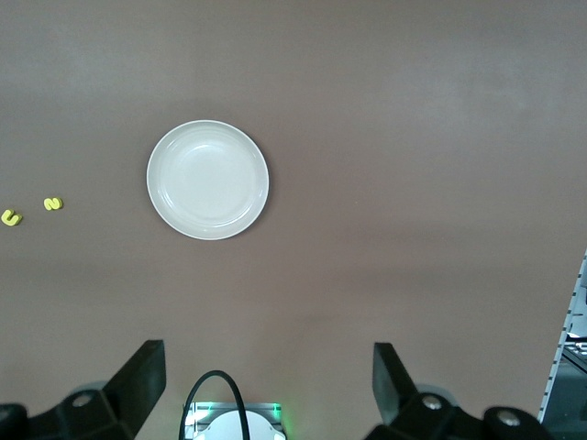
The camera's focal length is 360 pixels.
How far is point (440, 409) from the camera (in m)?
0.101
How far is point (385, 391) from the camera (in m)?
0.128
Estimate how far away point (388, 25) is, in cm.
57.0
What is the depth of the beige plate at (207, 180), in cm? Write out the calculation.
Actual span: about 20.3 cm
Edge pixels: (146, 180), (270, 180)
Apparent span = 270 - 146 = 124 px
Depth = focal length * actual span / apparent span = 360 * 20.3 / 124 = 58.9 cm
